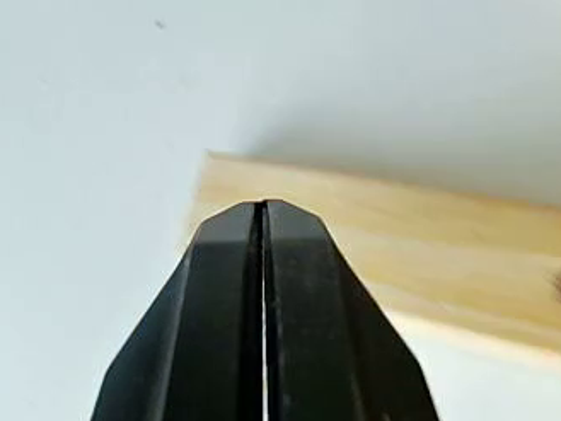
the spot at pixel 161,55 range from camera (mm):
184
camera-to-spot at pixel 379,338 distance (mm):
66
nearer item, the spot at pixel 34,397 vs the spot at pixel 543,254:
spot at pixel 543,254
depth offset the spot at pixel 294,118 relative to the loose slotted leg located at 500,276 (mm):
45
3D dist the spot at pixel 514,299 to the loose slotted leg located at 500,276 (mm):
5
estimated depth of the spot at pixel 514,299 (mm):
114
lens-to-spot at pixel 447,341 distance (mm):
129
